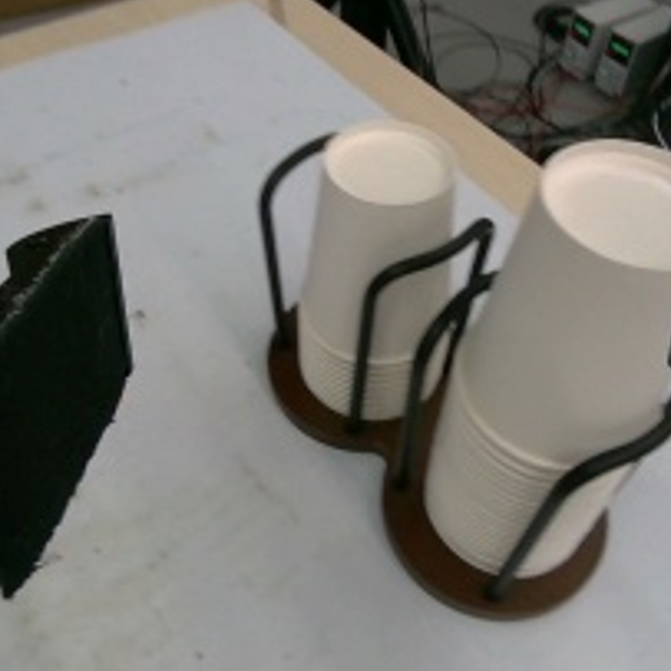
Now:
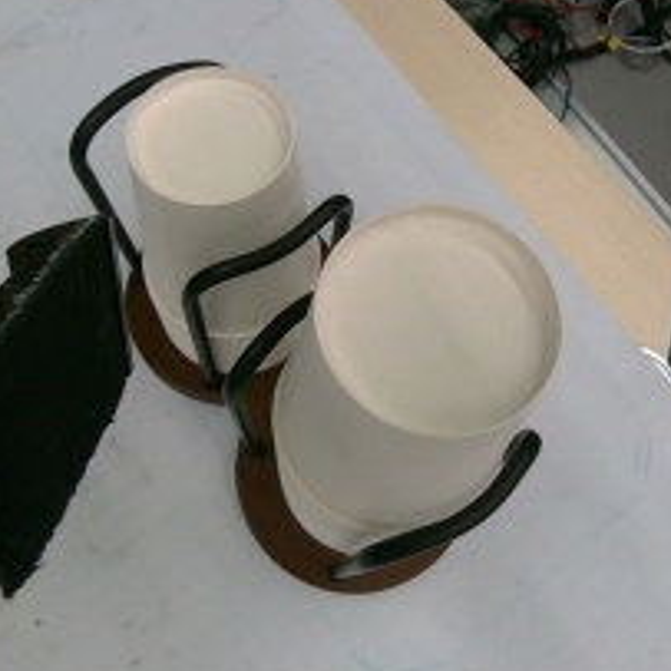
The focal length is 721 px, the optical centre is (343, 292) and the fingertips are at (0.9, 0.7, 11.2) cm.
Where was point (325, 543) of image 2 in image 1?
[477, 563]
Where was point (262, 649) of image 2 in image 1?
out of view
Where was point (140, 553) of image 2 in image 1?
[294, 587]
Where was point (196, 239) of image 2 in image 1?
[377, 242]
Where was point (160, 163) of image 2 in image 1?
[349, 177]
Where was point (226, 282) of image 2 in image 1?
[401, 281]
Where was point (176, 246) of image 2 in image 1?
[360, 247]
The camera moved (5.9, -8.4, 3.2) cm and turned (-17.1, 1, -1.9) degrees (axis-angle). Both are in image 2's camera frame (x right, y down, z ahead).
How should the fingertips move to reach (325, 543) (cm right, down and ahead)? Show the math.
Match in image 1: (477, 563)
Lens distortion: small
Corrected for the turn = (477, 563) rotated by (17.1, -1, 1.9) degrees = (451, 339)
Parallax in y = 339 − 543 = -204 px
Pixels from centre = 339 − 292 = 47 px
Depth = (focal length × move down − pixels from centre × move ahead) ÷ parallax = (721 × (-8.4) − 47 × 3.2) ÷ (-204) = (-6056.4 − 150.4) ÷ (-204) = -6206.8 ÷ (-204) = 30.4 cm
Right of the camera = (x − centre x) × depth ÷ focal length = (325 − 343) × 30.4 ÷ 721 = -0.8 cm
Down from the camera = (y − centre y) × depth ÷ focal length = (543 − 292) × 30.4 ÷ 721 = 10.6 cm
From the fingertips = (right, down, depth) − fingertips = (-0.8, 10.6, 30.4) − (0.9, 0.7, 11.2) = (-1.7, 9.9, 19.2) cm
Between the fingers? no
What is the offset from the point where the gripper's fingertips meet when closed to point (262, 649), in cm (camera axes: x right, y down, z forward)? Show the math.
Match in image 1: out of view, so can't triangulate
Estimated depth ≈ 30.4 cm
Right of the camera = (x − centre x) × depth ÷ focal length = (262 − 343) × 30.4 ÷ 721 = -3.4 cm
Down from the camera = (y − centre y) × depth ÷ focal length = (649 − 292) × 30.4 ÷ 721 = 15.1 cm
From the fingertips = (right, down, depth) − fingertips = (-3.4, 15.1, 30.4) − (0.9, 0.7, 11.2) = (-4.3, 14.4, 19.2) cm
Between the fingers? no
